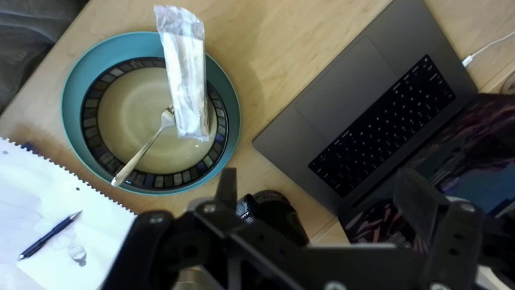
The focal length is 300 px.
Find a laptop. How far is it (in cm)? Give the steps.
Location: (394, 87)
Endpoints: (297, 183), (445, 37)
Apparent size = √((445 − 297)² + (183 − 37)²) = 208 px
Physical size ≈ 35.2 cm
Distance = focal length × physical size ÷ apparent size = 300 × 35.2 ÷ 208 = 50.8 cm
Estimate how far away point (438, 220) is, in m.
0.122
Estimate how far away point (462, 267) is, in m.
0.078
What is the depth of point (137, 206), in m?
0.527
